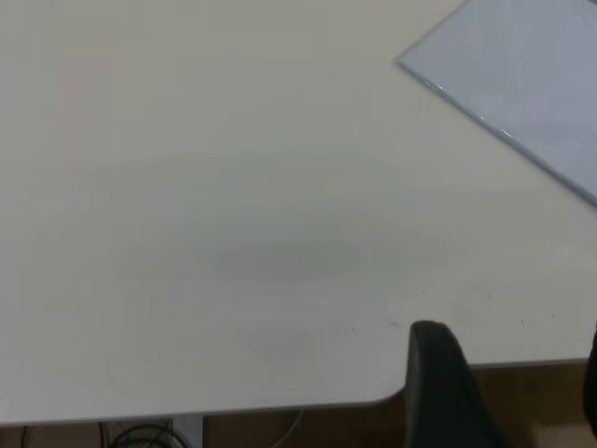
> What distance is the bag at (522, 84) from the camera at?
575 mm.
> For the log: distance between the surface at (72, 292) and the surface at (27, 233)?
74 mm.
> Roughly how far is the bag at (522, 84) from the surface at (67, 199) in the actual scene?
453 mm.
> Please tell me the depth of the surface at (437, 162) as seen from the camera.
544 mm.
